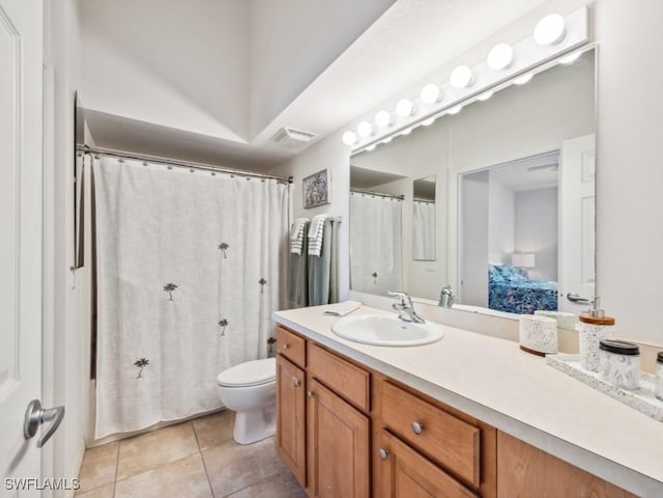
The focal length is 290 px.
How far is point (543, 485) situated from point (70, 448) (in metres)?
1.94

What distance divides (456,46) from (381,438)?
156cm

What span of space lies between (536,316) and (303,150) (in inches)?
81.0

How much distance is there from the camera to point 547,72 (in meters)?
1.03

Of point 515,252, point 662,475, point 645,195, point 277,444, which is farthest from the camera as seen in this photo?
point 277,444

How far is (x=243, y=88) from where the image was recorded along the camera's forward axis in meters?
2.29

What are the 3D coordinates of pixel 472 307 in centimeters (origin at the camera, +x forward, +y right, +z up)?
(126, 62, -26)

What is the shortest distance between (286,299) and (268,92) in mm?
1628

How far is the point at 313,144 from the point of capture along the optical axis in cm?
233

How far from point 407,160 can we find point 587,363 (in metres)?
1.18

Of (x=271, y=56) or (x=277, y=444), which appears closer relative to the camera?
(x=277, y=444)

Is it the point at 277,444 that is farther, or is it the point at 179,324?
the point at 179,324

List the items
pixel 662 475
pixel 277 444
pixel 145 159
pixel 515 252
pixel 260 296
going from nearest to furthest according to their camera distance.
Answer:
pixel 662 475, pixel 515 252, pixel 277 444, pixel 145 159, pixel 260 296

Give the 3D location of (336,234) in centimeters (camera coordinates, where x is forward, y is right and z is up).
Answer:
(206, 3, 10)

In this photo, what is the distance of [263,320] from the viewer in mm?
2400

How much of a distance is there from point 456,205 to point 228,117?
5.99ft

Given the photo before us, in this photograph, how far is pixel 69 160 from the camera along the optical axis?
1.30 metres

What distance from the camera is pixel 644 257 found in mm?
816

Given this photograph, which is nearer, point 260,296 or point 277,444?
point 277,444

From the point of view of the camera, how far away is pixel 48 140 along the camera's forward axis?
1153 mm

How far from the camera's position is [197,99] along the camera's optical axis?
2.10m

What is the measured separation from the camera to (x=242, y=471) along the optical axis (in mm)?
1606

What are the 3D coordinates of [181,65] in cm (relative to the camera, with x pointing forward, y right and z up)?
(207, -108, 132)
